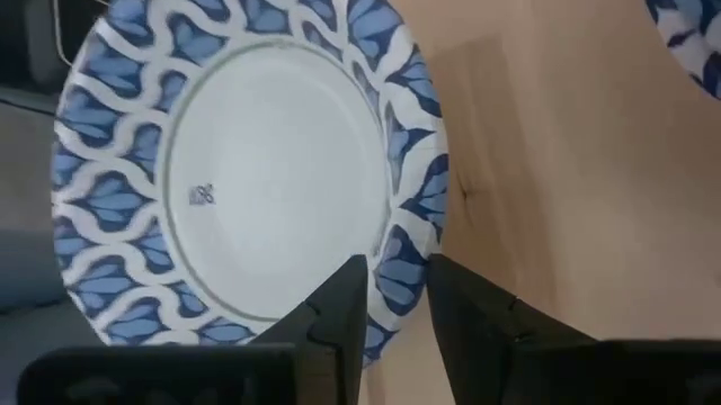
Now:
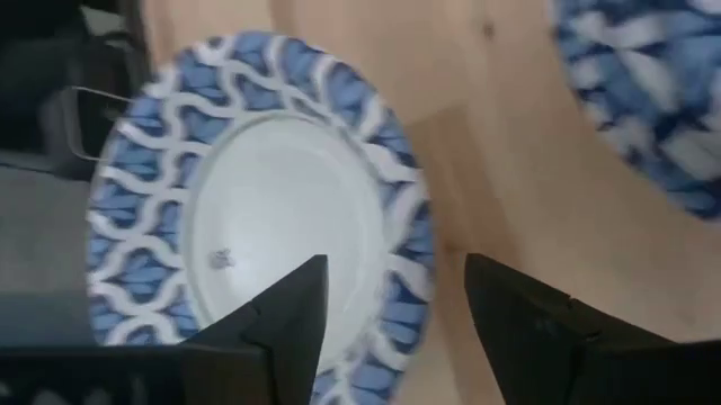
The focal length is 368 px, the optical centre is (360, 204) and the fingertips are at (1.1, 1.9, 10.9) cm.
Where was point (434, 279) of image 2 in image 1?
[440, 238]
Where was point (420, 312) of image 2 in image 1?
[419, 273]
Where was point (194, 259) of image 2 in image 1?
[171, 190]
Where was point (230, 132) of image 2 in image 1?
[225, 54]
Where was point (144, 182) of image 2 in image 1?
[121, 98]
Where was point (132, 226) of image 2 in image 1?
[104, 146]
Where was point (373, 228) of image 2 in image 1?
[377, 176]
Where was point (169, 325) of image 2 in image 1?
[141, 259]
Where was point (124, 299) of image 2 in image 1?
[91, 225]
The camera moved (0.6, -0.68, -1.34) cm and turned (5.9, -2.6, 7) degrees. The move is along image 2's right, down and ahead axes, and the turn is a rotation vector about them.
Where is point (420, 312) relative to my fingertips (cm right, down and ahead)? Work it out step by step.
Same point in image 1: (419, 273)
Lens distortion: small
Without the rotation = (419, 273) rotated by (-5.9, 2.6, -7) degrees = (449, 305)
Disparity in x = 449 - 420 = 29 px
Pixels from centre = 449 - 360 = 89 px
Depth = (focal length · move right - pixels from centre · move ahead) / disparity = (368 · 0.6 - 89 · (-1.34)) / 29 = (220.8 - (-119.26)) / 29 = 340.06 / 29 = 11.7 cm
Right of the camera = (x - centre x) · depth / focal length = (420 - 360) · 11.7 / 368 = 1.9 cm
Down from the camera = (y - centre y) · depth / focal length = (312 - 204) · 11.7 / 368 = 3.4 cm
From the fingertips = (right, down, depth) - fingertips = (1.9, 3.4, 11.7) - (1.1, 1.9, 10.9) = (0.8, 1.5, 0.8) cm
Would the fingertips close on that exact spot? maybe
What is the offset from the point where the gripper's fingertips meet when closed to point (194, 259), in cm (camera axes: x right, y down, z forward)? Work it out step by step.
Same point in image 1: (171, 190)
Lens distortion: small
Without the rotation = (171, 190) rotated by (-5.9, 2.6, -7) degrees = (193, 250)
Disparity in y = 250 - 259 = -9 px, too small to triangulate
Depth by eye ≈ 20.6 cm
Right of the camera = (x - centre x) · depth / focal length = (194 - 360) · 20.6 / 368 = -9.3 cm
Down from the camera = (y - centre y) · depth / focal length = (259 - 204) · 20.6 / 368 = 3.1 cm
From the fingertips = (right, down, depth) - fingertips = (-9.3, 3.1, 20.6) - (1.1, 1.9, 10.9) = (-10.4, 1.2, 9.7) cm
Would the fingertips close on that exact spot? no
